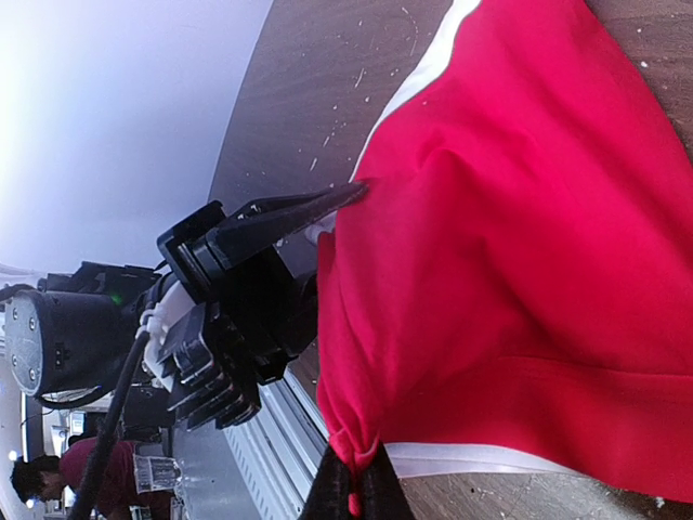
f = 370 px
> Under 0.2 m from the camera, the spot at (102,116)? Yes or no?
no
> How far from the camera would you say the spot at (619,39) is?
It's roughly 10.3 cm from the lens.
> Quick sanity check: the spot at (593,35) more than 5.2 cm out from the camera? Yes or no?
yes
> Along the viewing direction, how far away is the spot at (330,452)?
That's 8.4 cm.
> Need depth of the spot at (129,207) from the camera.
Close to 56.0 cm.
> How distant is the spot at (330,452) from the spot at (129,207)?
Around 62.7 cm.
